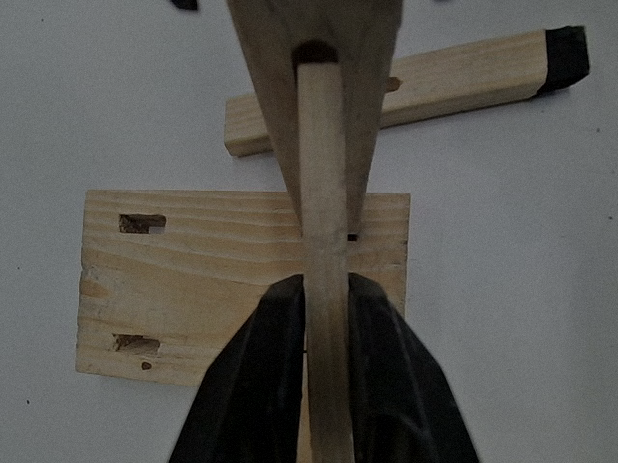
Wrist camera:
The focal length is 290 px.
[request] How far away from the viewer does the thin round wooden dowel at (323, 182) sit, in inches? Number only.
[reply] 2.9
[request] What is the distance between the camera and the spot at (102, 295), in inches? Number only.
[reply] 6.8
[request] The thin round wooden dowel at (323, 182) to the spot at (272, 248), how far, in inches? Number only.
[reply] 3.5
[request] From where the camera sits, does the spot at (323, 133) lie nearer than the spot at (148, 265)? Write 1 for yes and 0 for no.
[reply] 1
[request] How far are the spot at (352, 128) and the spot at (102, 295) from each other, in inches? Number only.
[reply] 6.8
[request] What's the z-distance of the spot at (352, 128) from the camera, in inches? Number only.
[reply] 3.5
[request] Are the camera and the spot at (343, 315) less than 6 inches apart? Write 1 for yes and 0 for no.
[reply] 1
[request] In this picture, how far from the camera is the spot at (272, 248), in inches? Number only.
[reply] 6.2
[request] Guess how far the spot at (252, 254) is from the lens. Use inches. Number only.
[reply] 6.3
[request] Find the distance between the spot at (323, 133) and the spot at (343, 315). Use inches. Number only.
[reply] 1.9
